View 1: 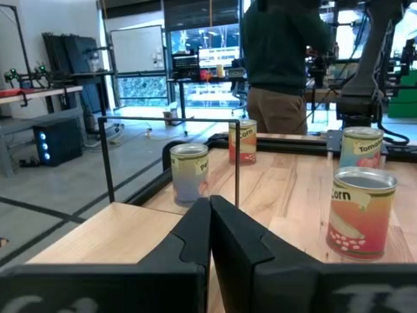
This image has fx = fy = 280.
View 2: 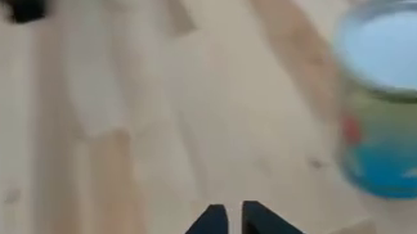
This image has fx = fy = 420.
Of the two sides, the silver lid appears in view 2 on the right.
